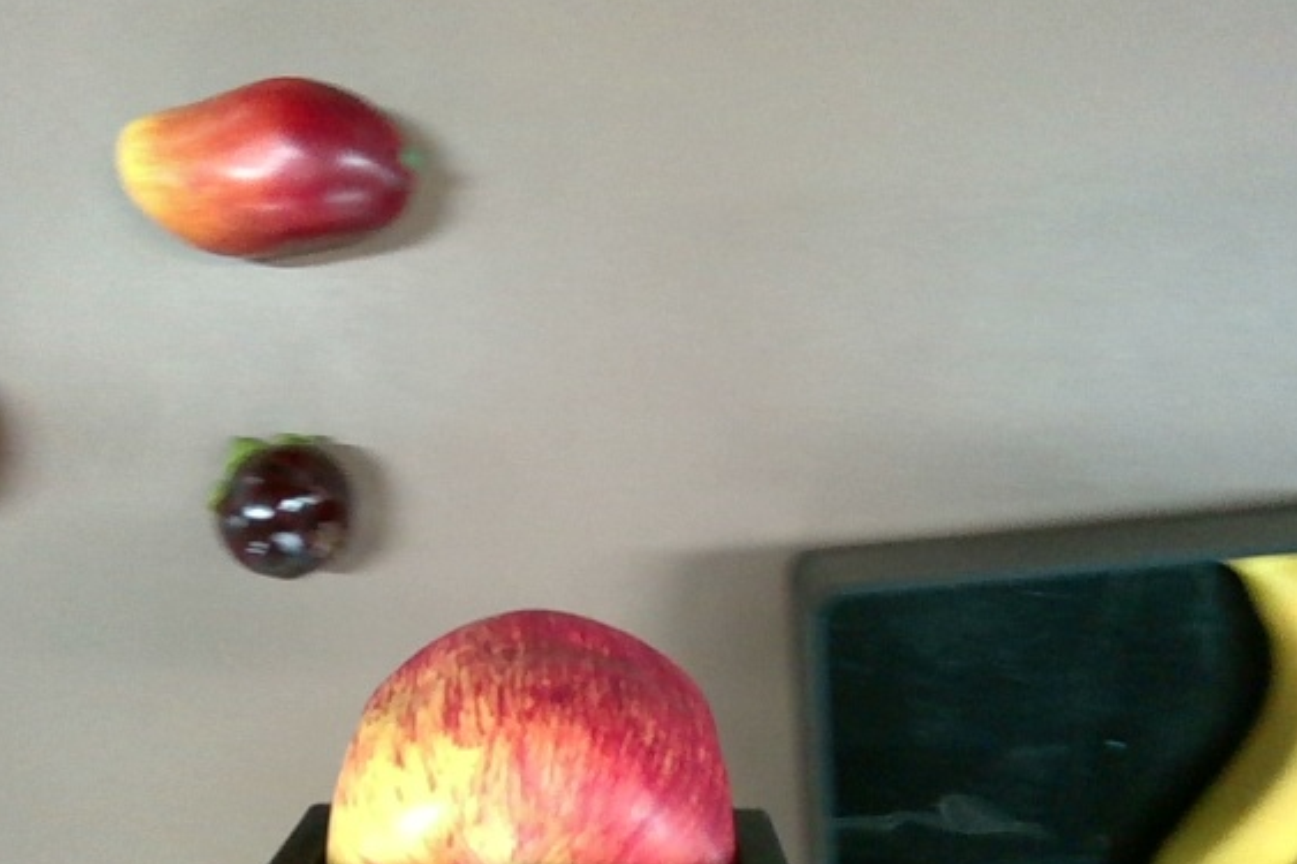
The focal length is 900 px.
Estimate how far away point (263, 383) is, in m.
0.42
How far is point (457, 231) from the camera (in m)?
0.40
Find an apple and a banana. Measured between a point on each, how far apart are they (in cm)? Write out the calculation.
Apple: at (531, 821), depth ≈ 13.0 cm
Banana: at (1254, 828), depth ≈ 39.3 cm
Offset across the image ≈ 31.6 cm
Depth offset = 39.3 - 13.0 = 26.3 cm
Total distance = sqrt(offset across the image^2 + depth offset^2) = sqrt(31.6^2 + 26.3^2) = 41.1 cm
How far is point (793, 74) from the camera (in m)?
0.38
